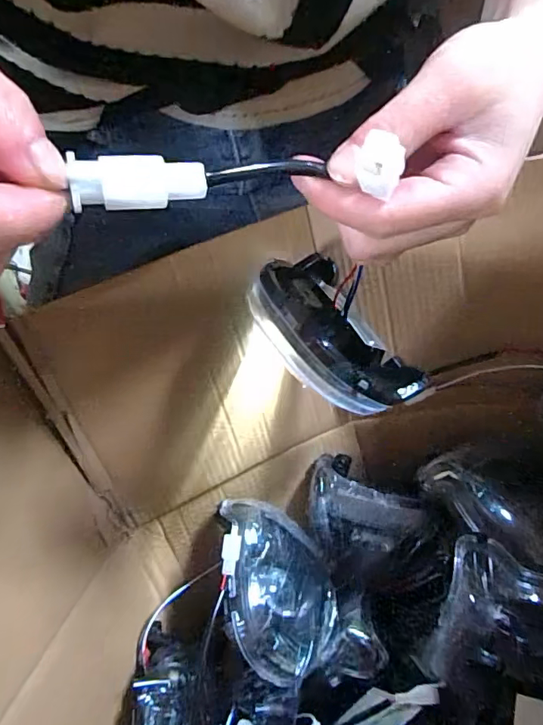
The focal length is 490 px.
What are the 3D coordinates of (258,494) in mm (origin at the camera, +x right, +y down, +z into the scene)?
(-13, 128, 477)

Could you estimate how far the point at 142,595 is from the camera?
1.412 ft

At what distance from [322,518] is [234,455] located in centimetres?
10.6

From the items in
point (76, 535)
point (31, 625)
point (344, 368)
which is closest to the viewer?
point (344, 368)

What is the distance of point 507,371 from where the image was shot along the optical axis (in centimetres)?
42.6

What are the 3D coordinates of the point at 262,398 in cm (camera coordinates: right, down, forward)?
(-0.8, 3.2, 44.1)

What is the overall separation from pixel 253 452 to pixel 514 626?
0.242 meters

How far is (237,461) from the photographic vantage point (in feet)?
1.490

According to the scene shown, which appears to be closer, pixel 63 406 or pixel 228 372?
pixel 63 406

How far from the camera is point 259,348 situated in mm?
419

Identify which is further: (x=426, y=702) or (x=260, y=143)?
(x=426, y=702)

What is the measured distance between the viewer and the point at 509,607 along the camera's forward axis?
311 millimetres

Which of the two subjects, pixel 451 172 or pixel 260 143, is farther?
pixel 260 143

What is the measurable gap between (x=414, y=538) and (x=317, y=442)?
123 millimetres

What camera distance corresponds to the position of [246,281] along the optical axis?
397 millimetres

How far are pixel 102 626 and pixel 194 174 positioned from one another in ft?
1.220

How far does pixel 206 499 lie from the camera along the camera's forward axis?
0.457 metres

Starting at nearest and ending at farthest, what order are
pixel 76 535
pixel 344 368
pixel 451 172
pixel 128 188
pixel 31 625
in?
1. pixel 128 188
2. pixel 451 172
3. pixel 344 368
4. pixel 31 625
5. pixel 76 535

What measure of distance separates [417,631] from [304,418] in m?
0.202

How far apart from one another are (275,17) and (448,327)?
0.968 ft

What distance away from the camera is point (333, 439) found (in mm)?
488

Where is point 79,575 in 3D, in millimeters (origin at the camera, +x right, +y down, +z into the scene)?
(-144, 159, 368)

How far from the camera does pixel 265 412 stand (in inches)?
17.60
